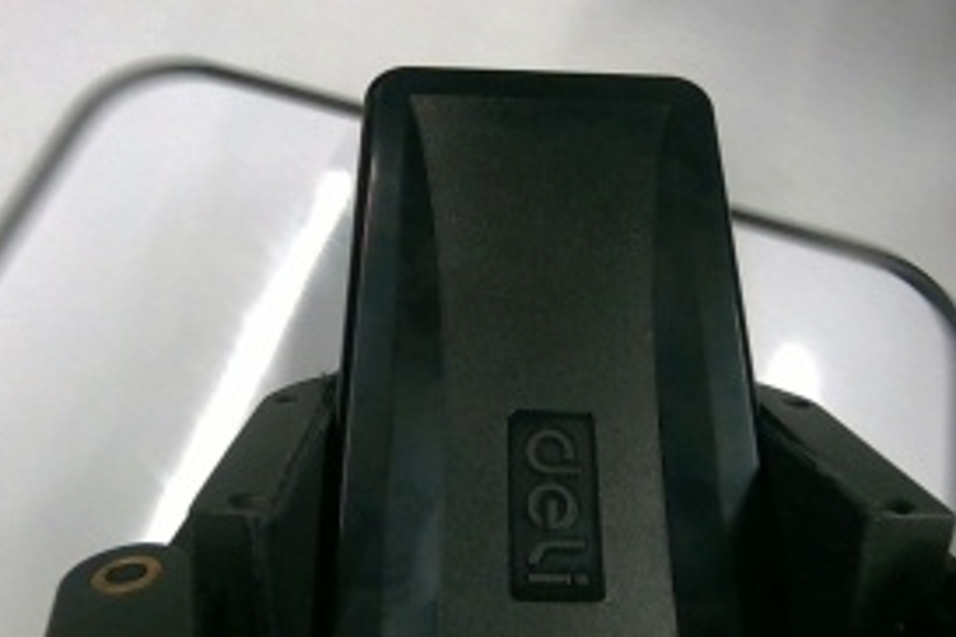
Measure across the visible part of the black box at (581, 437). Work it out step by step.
Actual size: about 4.3 cm
Opposite edges: (344, 437), (754, 437)
Size in pixels = 754 - 344 = 410 px
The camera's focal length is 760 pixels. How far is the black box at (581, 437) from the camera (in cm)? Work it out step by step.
Distance from the camera = focal length * actual size / size in pixels = 760 * 4.3 / 410 = 8.0 cm
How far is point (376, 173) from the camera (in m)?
0.092
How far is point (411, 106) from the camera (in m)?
0.095
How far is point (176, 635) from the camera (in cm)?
5.5
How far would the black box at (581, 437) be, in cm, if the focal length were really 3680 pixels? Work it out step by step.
Distance from the camera = focal length * actual size / size in pixels = 3680 * 4.3 / 410 = 38.6 cm
